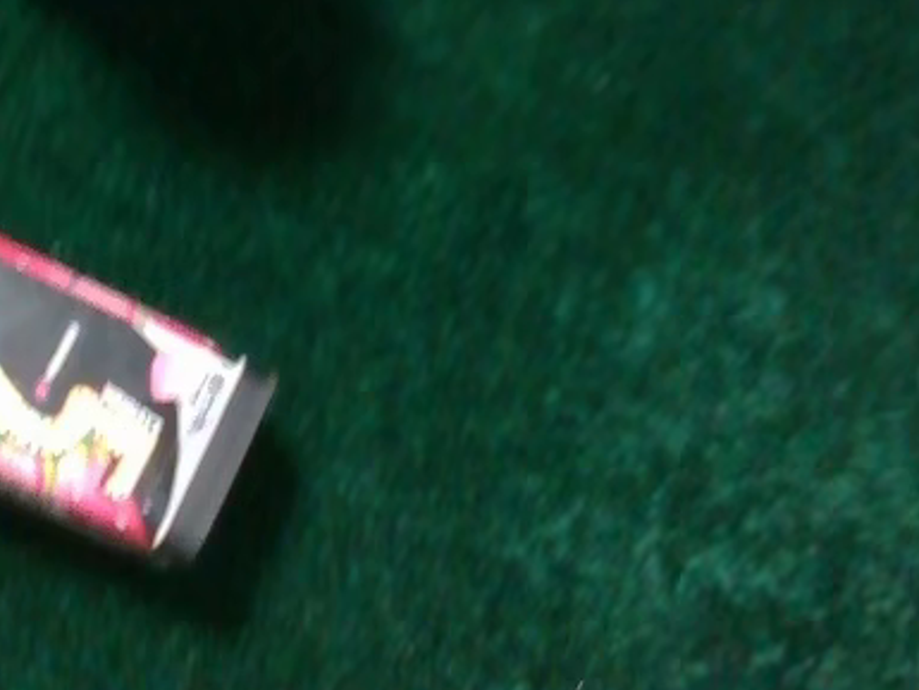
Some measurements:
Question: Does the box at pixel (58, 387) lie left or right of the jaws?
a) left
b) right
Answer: a) left

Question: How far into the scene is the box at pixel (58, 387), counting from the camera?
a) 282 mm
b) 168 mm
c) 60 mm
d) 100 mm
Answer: a) 282 mm

